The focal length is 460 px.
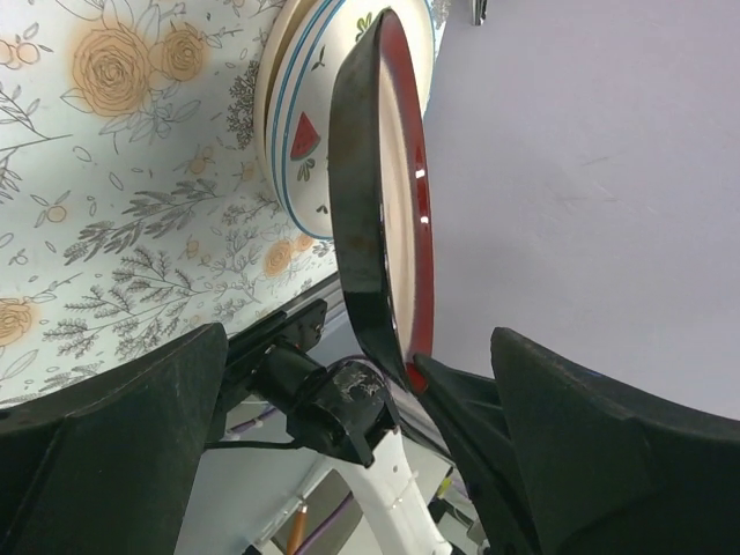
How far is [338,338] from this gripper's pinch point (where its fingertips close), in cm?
49.1

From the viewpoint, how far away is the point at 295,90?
0.915 feet

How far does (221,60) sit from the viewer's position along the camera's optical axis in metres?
0.269

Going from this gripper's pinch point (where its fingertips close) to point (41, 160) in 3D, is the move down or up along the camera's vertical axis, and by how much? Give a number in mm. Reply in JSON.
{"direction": "up", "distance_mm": 75}

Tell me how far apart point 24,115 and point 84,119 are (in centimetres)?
2.6

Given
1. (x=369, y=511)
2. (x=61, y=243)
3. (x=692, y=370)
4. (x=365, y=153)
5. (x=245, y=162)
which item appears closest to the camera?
(x=365, y=153)

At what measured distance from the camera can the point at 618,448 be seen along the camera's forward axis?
76 mm

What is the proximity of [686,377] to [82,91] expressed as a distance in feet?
2.071

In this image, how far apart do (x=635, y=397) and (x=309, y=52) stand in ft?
0.848

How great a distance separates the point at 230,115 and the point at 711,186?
1.499 ft

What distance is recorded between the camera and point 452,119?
55.3cm

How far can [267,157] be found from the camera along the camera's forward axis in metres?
0.310

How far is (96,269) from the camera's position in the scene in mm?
265

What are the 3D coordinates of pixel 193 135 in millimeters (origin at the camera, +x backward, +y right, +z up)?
(-277, -103, 90)

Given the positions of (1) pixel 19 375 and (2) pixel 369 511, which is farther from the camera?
(2) pixel 369 511

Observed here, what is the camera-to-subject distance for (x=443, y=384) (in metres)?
0.265

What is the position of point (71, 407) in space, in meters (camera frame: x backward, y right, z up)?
(-0.080, -0.052, -0.023)

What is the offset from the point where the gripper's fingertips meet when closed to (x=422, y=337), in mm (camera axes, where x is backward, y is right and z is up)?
(-167, 44, -20)

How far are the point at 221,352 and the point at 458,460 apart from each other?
0.565 ft

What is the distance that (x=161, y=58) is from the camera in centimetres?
23.7

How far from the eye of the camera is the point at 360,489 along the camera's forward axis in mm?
427

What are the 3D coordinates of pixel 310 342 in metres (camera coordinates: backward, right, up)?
(-0.550, -0.061, -0.074)

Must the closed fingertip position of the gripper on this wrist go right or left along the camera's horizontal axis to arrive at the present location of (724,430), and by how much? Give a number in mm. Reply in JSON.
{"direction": "right", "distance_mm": 54}

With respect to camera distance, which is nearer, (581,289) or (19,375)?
(19,375)

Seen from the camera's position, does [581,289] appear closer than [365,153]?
No

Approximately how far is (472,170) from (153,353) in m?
0.515

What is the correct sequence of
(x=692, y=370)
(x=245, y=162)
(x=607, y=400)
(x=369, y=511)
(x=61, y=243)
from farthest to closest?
1. (x=692, y=370)
2. (x=369, y=511)
3. (x=245, y=162)
4. (x=61, y=243)
5. (x=607, y=400)
